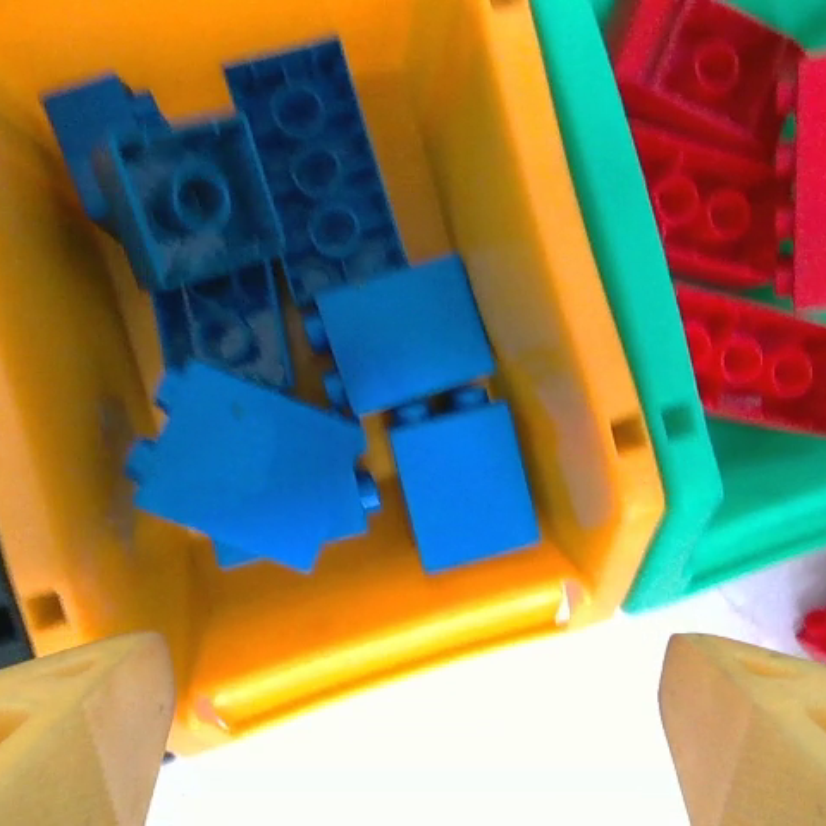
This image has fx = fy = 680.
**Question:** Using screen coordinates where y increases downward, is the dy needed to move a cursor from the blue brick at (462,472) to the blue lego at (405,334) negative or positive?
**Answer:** negative

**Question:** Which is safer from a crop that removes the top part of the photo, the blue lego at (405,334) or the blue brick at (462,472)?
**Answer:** the blue brick

